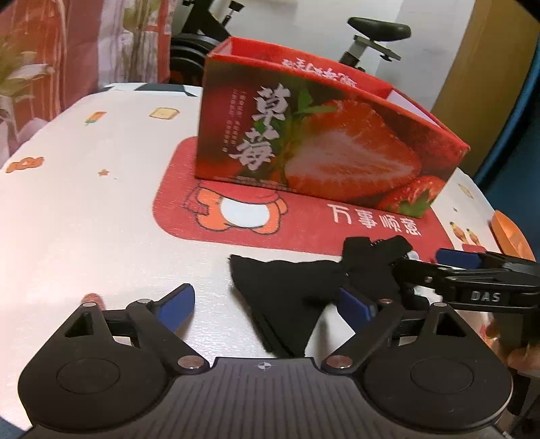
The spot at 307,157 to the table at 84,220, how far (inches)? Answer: 8.6in
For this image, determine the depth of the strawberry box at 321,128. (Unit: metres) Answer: 0.214m
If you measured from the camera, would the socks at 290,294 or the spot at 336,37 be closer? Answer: the socks at 290,294
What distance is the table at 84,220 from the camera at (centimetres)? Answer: 18.3cm
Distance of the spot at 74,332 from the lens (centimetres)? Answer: 6.9cm
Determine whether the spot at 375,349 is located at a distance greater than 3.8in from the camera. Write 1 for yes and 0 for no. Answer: 0
